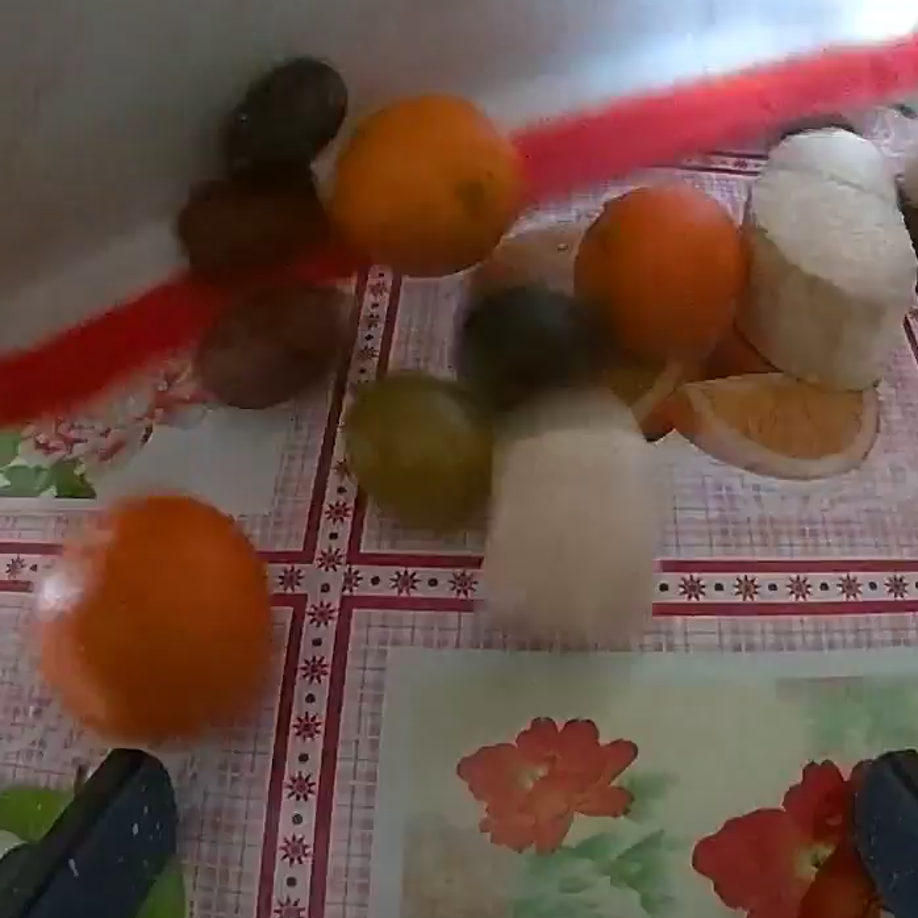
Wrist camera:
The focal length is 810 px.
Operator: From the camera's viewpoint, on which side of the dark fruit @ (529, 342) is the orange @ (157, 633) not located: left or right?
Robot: Right.
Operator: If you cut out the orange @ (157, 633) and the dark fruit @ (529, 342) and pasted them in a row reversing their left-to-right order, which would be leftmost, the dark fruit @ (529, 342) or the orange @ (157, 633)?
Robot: The dark fruit.
